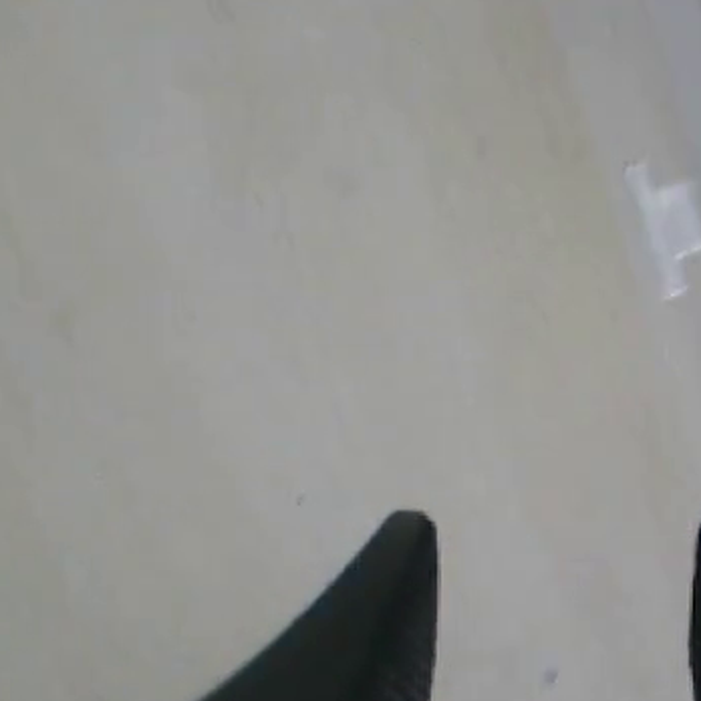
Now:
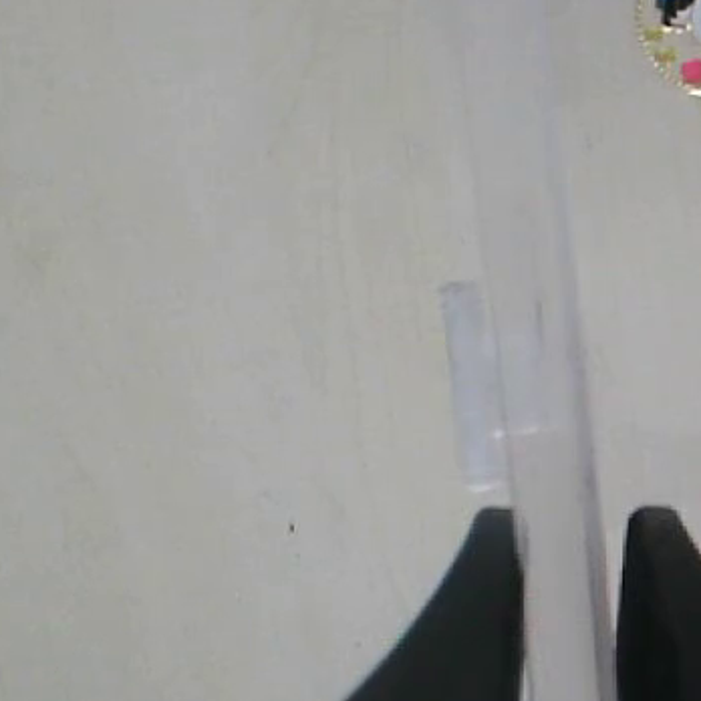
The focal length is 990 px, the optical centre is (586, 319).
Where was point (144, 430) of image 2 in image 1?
[189, 446]
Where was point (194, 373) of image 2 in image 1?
[220, 395]
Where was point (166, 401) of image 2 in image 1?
[202, 421]
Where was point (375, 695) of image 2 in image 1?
on the gripper
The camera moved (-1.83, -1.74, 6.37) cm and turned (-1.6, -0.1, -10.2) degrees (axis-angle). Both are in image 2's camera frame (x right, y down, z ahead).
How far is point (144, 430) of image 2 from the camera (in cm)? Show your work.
Match in image 1: (189, 446)
Lens distortion: small
Without the rotation = (189, 446) rotated by (1.6, 0.1, 10.2) degrees = (178, 346)
Parallax in y = 346 − 430 = -84 px
Pixels from centre = 346 − 319 = 27 px
Depth = (focal length × move down − pixels from centre × move ahead) ÷ parallax = (990 × (-1.74) − 27 × 6.37) ÷ (-84) = (-1722.6 − 171.99) ÷ (-84) = -1894.59 ÷ (-84) = 22.6 cm
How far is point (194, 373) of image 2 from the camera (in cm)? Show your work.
Match in image 1: (220, 395)
Lens distortion: small
Without the rotation = (220, 395) rotated by (1.6, 0.1, 10.2) degrees = (217, 302)
Parallax in y = 302 − 373 = -71 px
Pixels from centre = 302 − 319 = -17 px
Depth = (focal length × move down − pixels from centre × move ahead) ÷ parallax = (990 × (-1.74) − (-17) × 6.37) ÷ (-71) = (-1722.6 − (-108.29)) ÷ (-71) = -1614.31 ÷ (-71) = 22.7 cm
